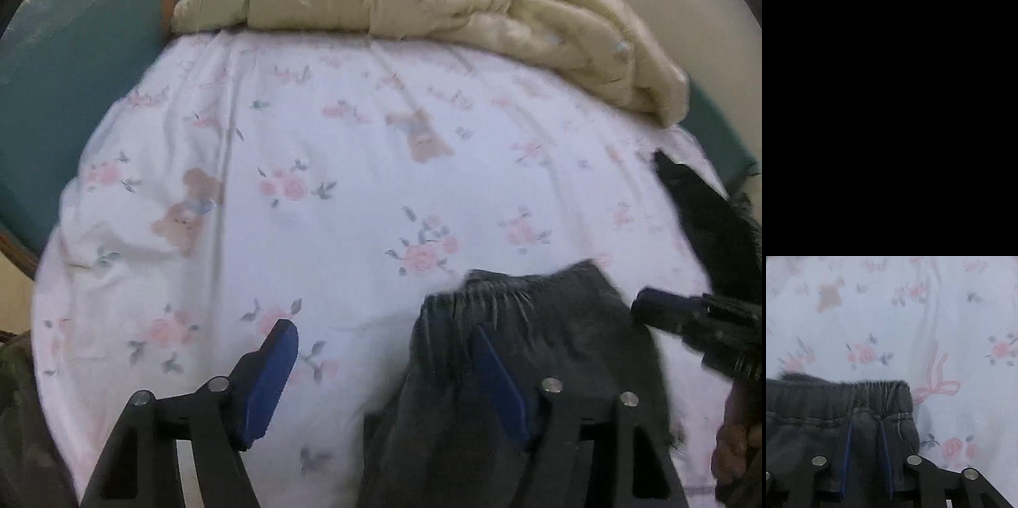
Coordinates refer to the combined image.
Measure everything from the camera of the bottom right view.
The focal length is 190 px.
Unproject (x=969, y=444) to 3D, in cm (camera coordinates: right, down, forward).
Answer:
(6.7, 5.3, 14.4)

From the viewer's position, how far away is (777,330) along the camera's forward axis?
0.773 ft

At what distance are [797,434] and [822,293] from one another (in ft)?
0.699

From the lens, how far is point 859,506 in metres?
0.105

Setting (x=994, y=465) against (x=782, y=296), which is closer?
(x=994, y=465)

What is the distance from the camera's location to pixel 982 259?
9.06 inches

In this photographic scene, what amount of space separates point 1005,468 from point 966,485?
95 millimetres

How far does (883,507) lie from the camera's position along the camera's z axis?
10.6 cm

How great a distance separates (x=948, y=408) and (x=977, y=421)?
3.0 centimetres

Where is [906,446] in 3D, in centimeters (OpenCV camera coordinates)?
(0.8, 3.4, 9.6)

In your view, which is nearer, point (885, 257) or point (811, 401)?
point (811, 401)

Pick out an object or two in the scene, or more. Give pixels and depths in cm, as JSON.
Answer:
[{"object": "dark grey pants", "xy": [825, 431], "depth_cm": 14.7}]

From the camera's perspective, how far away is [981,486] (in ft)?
0.213

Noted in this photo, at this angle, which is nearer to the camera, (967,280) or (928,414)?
(928,414)

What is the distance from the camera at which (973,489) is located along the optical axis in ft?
0.210

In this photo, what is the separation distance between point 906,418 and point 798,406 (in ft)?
0.325

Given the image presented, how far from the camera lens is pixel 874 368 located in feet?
0.625

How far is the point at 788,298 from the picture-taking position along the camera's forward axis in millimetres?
263
